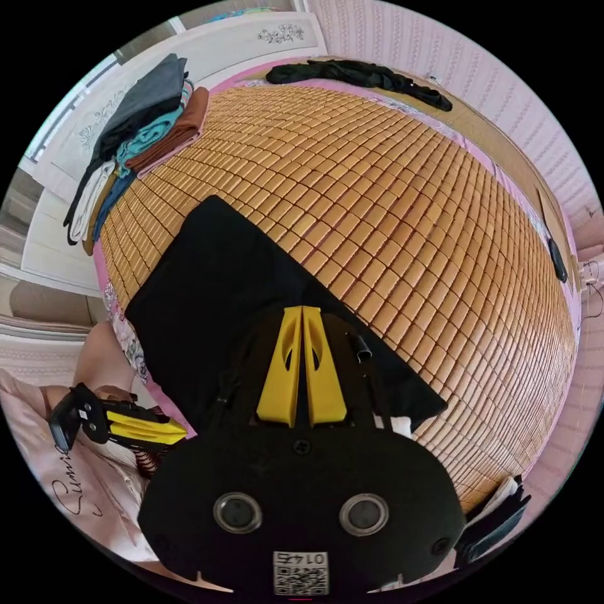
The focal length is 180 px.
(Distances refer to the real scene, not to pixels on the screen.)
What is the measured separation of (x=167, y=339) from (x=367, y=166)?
1.488 ft

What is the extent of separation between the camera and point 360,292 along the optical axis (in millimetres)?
219

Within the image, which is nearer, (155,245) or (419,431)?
(419,431)

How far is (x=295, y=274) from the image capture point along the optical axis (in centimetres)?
22.6

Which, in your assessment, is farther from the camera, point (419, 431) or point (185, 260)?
point (185, 260)

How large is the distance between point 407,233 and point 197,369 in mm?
372

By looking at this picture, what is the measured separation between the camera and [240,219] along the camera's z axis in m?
0.24

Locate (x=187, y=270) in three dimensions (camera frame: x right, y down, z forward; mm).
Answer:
(-185, -59, 244)

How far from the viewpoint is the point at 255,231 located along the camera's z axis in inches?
9.42

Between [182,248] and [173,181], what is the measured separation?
226 millimetres

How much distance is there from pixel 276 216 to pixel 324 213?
0.235ft

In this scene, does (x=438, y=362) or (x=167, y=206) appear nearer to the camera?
(x=438, y=362)

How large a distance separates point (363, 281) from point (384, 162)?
0.24 m

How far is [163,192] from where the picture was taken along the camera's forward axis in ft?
0.94

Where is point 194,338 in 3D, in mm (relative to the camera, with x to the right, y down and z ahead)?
(-161, 46, 230)

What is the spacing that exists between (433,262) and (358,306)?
0.14 m

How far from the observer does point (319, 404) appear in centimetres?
6.1

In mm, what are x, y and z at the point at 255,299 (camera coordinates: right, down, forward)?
(-62, -11, 226)

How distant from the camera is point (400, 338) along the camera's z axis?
20.7 centimetres

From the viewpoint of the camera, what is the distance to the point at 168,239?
26.1cm

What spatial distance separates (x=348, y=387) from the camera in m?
0.07
